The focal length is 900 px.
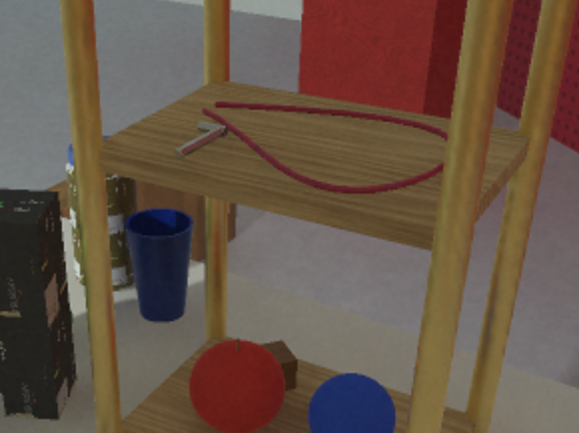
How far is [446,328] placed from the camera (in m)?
0.525

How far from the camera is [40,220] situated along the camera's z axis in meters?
0.671

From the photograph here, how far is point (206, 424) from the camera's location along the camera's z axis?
728mm

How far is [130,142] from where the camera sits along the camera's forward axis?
0.616 meters

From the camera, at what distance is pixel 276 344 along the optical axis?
78.3cm

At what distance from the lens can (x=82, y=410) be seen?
2.486 feet

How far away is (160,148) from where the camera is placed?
1.995ft

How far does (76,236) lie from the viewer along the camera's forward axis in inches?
36.05
